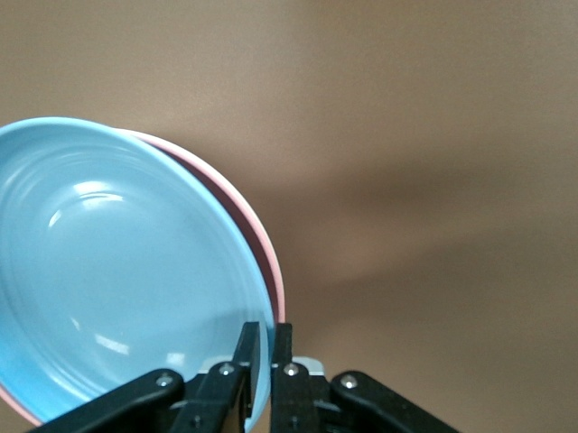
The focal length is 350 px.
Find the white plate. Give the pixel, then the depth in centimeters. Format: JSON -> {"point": null, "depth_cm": null}
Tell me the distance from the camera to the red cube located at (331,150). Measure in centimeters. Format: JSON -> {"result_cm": null}
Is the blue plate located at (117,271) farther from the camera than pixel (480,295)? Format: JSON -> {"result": false}
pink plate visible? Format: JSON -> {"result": true}
